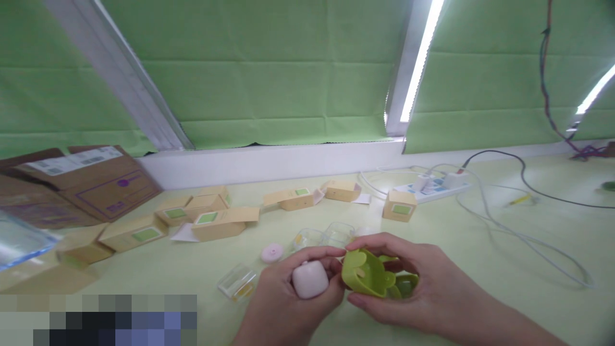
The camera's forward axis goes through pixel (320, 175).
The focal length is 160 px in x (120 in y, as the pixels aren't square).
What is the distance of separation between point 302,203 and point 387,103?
1.791 ft

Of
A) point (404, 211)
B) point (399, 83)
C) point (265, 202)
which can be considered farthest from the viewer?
point (399, 83)

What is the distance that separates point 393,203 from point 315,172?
0.293 m

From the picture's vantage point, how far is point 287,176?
0.544m

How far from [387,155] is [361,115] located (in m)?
0.219

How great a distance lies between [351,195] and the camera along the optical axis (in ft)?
1.291

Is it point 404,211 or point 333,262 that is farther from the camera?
point 404,211

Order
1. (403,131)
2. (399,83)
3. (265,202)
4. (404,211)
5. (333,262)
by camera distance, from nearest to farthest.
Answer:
(333,262) < (404,211) < (265,202) < (399,83) < (403,131)

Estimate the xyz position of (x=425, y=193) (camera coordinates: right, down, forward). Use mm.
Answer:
(270, 61, 401)

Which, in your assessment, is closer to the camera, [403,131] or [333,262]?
[333,262]

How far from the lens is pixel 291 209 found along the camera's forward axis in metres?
0.384

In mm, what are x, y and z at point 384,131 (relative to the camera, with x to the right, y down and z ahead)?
(242, -216, 592)

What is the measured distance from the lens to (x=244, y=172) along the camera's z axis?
53.3 cm

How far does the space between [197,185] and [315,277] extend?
56.1 centimetres

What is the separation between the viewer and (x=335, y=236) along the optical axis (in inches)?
12.23

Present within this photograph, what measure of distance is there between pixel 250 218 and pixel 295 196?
0.113m

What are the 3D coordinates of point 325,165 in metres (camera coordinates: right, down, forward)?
(0.018, -0.043, 0.543)

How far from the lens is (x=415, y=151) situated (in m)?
0.570

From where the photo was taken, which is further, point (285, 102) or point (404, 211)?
point (285, 102)

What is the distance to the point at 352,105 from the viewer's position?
558mm

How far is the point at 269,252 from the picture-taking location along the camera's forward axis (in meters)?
0.244

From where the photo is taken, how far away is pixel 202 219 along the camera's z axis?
1.014 ft

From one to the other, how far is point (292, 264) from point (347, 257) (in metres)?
0.058
